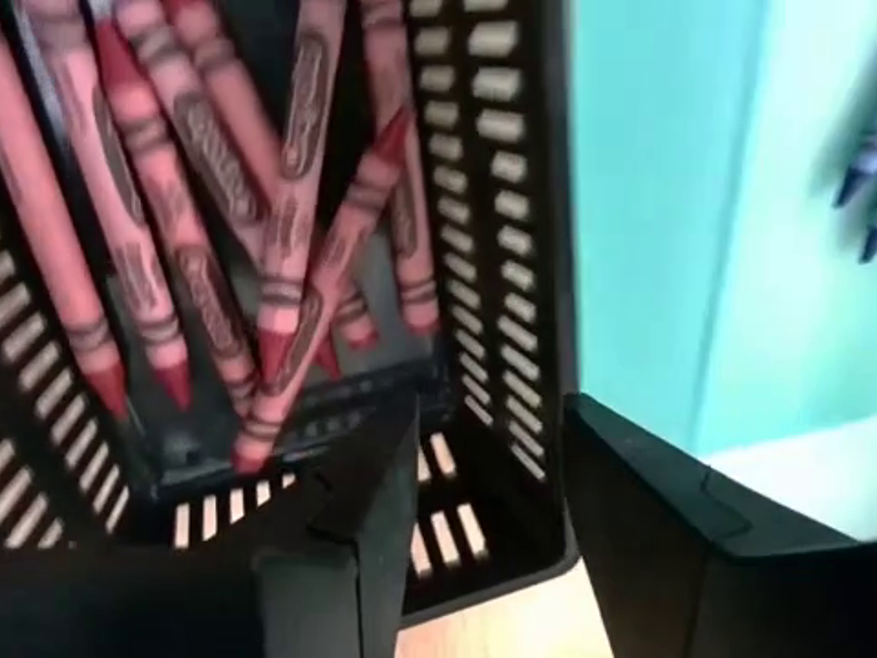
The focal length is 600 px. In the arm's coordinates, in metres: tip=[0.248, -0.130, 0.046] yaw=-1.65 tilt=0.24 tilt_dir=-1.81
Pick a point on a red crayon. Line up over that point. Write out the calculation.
Red crayon: at (50, 231)
Going straight down, the gripper lands at: (449, 338)
Offset right in the picture: about -0.081 m
Offset up in the picture: about 0.031 m
Picture right, in the arm's axes = (cos(yaw), sin(yaw)) = (cos(-1.65), sin(-1.65)) = (-0.079, -0.997)
Picture up, in the arm's axes = (-sin(yaw), cos(yaw)) = (0.997, -0.079)
Move = offset right * picture right + offset up * picture up = -0.081 * (-0.079, -0.997) + 0.031 * (0.997, -0.079) = (0.037, 0.078) m
Target = tip + move = (0.248, -0.130) + (0.037, 0.078) = (0.285, -0.052) m
Distance to move = sqrt(0.037^2 + 0.078^2) = 0.086 m
Lined up before the move (within 0.02 m)? 0.086 >= 0.02, so no
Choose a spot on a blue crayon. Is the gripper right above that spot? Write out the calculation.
Blue crayon: at (874, 137)
Going straight down, the gripper lands at: (449, 338)
Offset right in the picture: about 0.126 m
Offset up in the picture: about 0.044 m
Picture right, in the arm's axes = (cos(yaw), sin(yaw)) = (cos(-1.65), sin(-1.65)) = (-0.079, -0.997)
Picture up, in the arm's axes = (-sin(yaw), cos(yaw)) = (0.997, -0.079)
Move = offset right * picture right + offset up * picture up = 0.126 * (-0.079, -0.997) + 0.044 * (0.997, -0.079) = (0.034, -0.129) m
Target = tip + move = (0.248, -0.130) + (0.034, -0.129) = (0.282, -0.259) m
Distance to move = sqrt(0.034^2 + (-0.129)^2) = 0.133 m
Lined up (within 0.02 m)? 0.133 >= 0.02, so no
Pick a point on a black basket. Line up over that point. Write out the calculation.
Black basket: at (8, 466)
Going straight down, the gripper lands at: (449, 338)
Offset right in the picture: about -0.089 m
Offset up in the picture: about -0.008 m
Picture right, in the arm's axes = (cos(yaw), sin(yaw)) = (cos(-1.65), sin(-1.65)) = (-0.079, -0.997)
Picture up, in the arm's axes = (-sin(yaw), cos(yaw)) = (0.997, -0.079)
Move = offset right * picture right + offset up * picture up = -0.089 * (-0.079, -0.997) + (-0.008) * (0.997, -0.079) = (-0.001, 0.089) m
Target = tip + move = (0.248, -0.130) + (-0.001, 0.089) = (0.247, -0.041) m
Distance to move = sqrt((-0.001)^2 + 0.089^2) = 0.089 m
Lined up before the move (within 0.02 m)? 0.089 >= 0.02, so no
